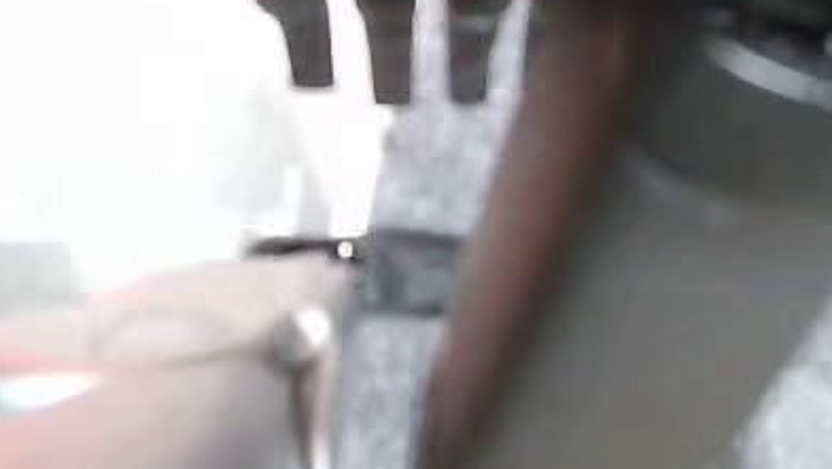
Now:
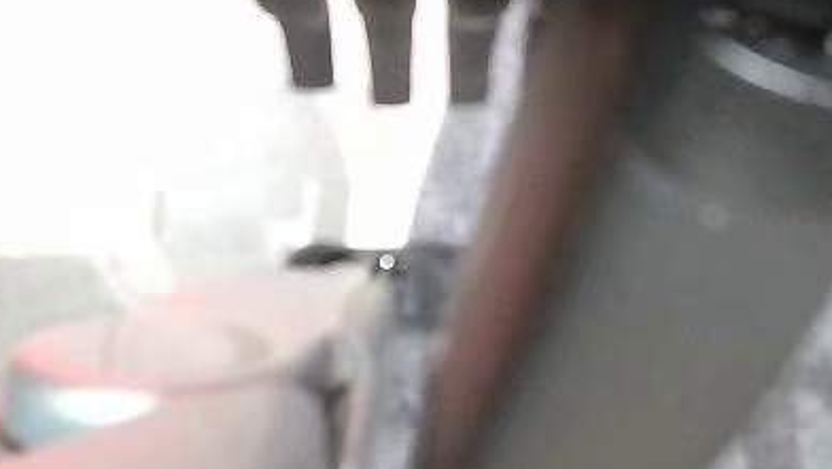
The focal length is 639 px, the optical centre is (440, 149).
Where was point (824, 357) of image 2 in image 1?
hidden
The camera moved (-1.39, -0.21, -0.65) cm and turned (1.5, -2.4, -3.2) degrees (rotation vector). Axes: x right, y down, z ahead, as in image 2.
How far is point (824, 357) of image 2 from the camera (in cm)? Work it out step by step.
Same point in image 1: hidden, so can't triangulate
Depth by eye ≈ 52.2 cm
